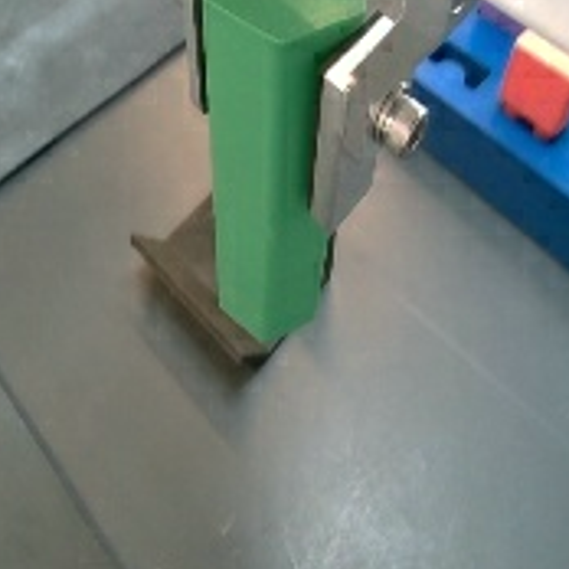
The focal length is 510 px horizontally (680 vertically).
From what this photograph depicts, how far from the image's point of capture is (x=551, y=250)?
433 mm

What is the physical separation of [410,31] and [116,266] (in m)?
0.364

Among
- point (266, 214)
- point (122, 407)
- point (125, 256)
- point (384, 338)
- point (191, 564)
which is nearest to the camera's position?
point (266, 214)

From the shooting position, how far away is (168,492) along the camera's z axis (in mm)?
343

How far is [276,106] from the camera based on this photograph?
0.115m

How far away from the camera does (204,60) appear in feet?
0.450

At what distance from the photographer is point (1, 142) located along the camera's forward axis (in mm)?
456

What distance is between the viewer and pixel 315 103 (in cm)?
12.0

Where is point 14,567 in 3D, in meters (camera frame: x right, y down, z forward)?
(-0.147, 0.115, 0.275)

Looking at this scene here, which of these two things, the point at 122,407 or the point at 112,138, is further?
the point at 112,138

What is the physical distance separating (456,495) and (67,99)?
43.0 cm

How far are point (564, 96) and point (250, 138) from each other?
13.92 inches

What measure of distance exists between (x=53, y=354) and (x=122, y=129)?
19.3cm

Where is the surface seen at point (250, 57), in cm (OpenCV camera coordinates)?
(-0.8, -3.8, 11.2)

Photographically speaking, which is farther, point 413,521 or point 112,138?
point 112,138

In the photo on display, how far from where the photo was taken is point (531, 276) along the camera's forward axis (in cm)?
42.7

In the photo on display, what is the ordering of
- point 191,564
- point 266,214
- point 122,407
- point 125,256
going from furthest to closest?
point 125,256 → point 122,407 → point 191,564 → point 266,214

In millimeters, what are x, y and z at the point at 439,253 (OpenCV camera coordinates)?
(129, -20, 435)

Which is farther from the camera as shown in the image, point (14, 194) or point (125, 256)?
point (14, 194)

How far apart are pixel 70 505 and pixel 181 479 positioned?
71mm

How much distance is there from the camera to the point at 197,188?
18.20 inches

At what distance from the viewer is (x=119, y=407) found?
14.48 inches

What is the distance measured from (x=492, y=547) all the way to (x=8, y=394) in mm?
341
